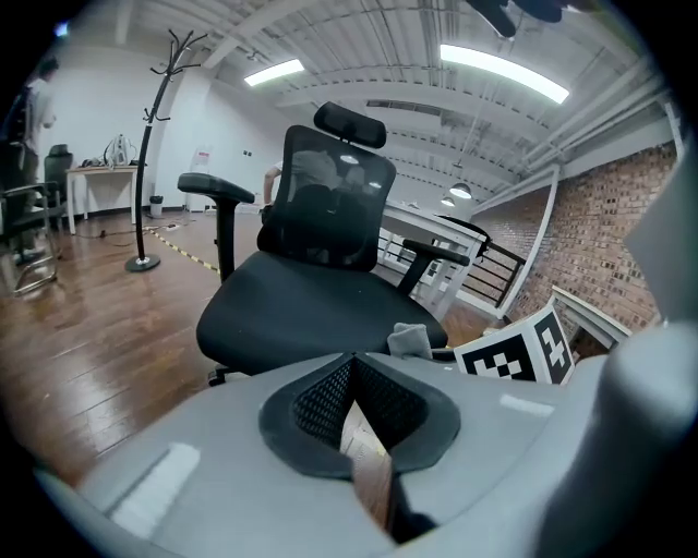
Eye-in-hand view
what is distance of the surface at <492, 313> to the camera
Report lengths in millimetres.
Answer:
2093 millimetres
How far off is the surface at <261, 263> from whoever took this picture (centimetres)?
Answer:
40.8 centimetres
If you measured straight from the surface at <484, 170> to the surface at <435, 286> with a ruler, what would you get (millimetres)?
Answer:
3884 millimetres
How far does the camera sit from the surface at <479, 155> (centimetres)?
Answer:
265.5 centimetres
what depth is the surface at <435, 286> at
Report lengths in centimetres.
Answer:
120.0 centimetres
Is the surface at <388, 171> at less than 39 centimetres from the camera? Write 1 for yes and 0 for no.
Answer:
0
